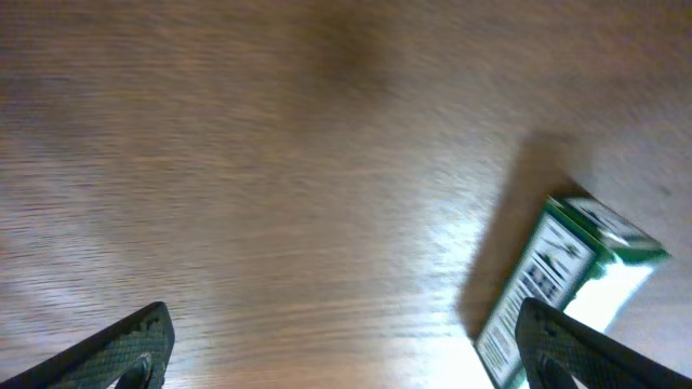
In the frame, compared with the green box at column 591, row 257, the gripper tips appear lower.
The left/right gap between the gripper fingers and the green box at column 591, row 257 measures 8.9 centimeters right.
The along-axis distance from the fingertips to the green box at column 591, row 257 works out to 3.2 centimeters.
